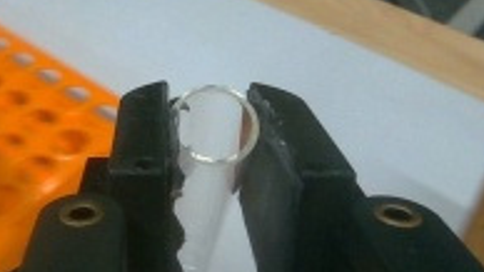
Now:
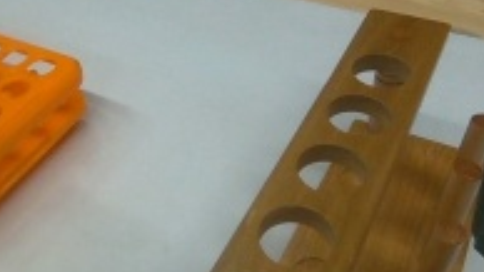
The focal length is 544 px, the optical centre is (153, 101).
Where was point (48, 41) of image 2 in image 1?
[103, 58]
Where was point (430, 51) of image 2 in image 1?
out of view
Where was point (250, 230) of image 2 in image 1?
out of view
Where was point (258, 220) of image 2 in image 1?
out of view
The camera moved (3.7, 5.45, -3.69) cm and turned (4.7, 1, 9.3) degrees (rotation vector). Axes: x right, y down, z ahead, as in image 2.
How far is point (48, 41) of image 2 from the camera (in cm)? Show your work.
In image 1: (103, 58)
Lens distortion: small
With the camera's turn undone = (103, 58) rotated by (-4.7, -1, -9.3) degrees = (91, 112)
Parallax in y = 112 - 41 = 71 px
Pixels from centre = 112 - 101 = 11 px
Depth = (focal length · move down - pixels from centre · move ahead) / parallax = (544 · 5.45 - 11 · (-3.69)) / 71 = (2964.8 - (-40.59)) / 71 = 3005.39 / 71 = 42.3 cm
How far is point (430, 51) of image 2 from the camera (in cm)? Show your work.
In image 1: out of view, so can't triangulate
Depth ≈ 22.2 cm
